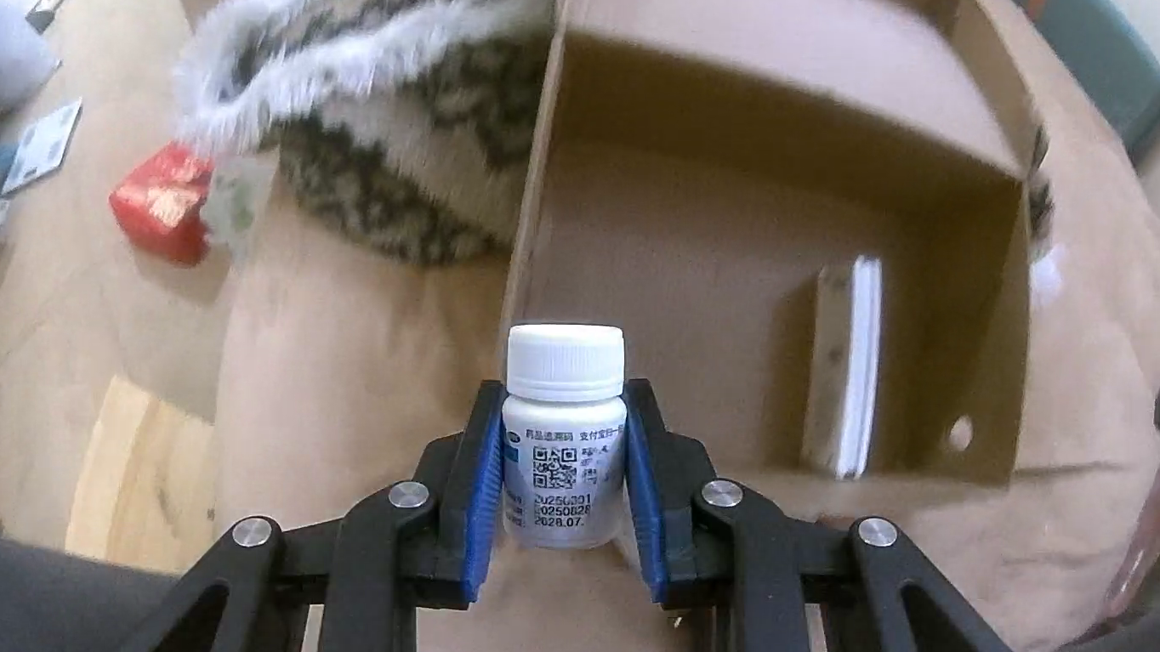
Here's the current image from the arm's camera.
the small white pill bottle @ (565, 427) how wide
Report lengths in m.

0.024 metres

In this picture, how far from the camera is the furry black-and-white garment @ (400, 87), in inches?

10.6 inches

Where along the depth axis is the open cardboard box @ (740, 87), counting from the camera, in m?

0.220 metres

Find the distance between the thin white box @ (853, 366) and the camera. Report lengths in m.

0.249 metres

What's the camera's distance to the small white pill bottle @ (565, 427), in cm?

9.6 centimetres

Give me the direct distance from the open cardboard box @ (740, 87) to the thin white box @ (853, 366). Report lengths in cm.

15.9 centimetres

